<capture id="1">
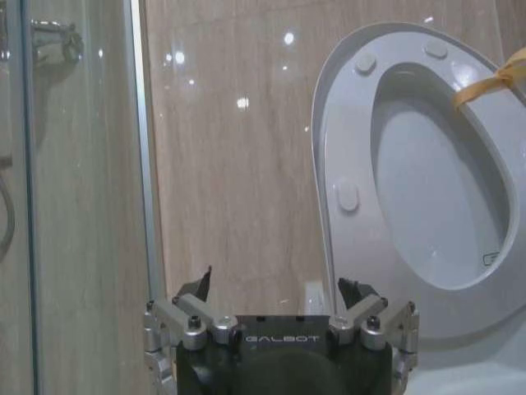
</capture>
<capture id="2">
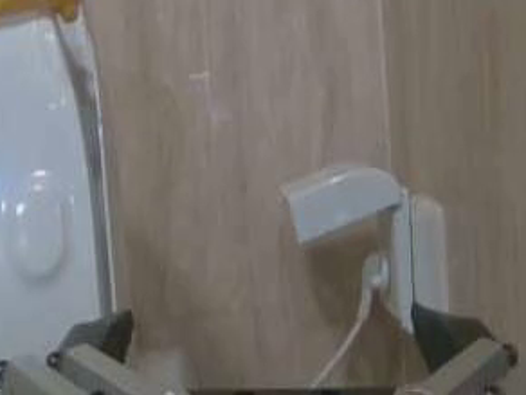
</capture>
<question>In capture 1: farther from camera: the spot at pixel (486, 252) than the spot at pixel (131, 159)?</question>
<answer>no</answer>
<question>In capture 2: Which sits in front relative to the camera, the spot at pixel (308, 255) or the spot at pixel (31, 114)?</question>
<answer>spot at pixel (31, 114)</answer>
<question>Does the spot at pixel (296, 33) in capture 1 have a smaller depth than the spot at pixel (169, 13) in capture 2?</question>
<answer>no</answer>
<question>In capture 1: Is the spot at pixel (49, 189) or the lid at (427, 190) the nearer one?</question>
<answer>lid at (427, 190)</answer>
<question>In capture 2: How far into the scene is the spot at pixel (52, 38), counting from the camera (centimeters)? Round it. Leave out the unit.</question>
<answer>35</answer>
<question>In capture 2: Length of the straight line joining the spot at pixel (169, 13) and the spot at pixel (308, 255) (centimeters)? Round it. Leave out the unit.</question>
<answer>28</answer>
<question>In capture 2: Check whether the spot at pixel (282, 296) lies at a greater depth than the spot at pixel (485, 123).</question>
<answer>yes</answer>
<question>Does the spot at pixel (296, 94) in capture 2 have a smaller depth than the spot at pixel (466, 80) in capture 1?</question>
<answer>no</answer>
